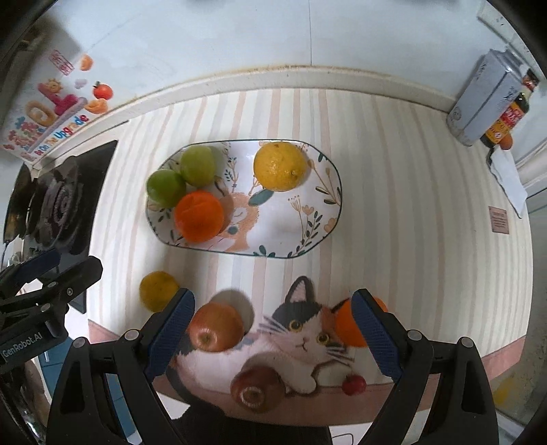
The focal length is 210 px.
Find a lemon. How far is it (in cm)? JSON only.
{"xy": [280, 165], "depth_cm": 22.1}
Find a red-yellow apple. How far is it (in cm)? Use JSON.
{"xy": [216, 327], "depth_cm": 20.3}
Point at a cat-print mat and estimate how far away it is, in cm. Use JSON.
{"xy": [307, 341], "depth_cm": 24.0}
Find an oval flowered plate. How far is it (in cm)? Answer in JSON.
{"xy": [283, 225], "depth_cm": 26.6}
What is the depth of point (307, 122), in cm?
30.3
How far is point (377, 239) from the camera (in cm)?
25.3
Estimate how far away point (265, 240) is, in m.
0.261
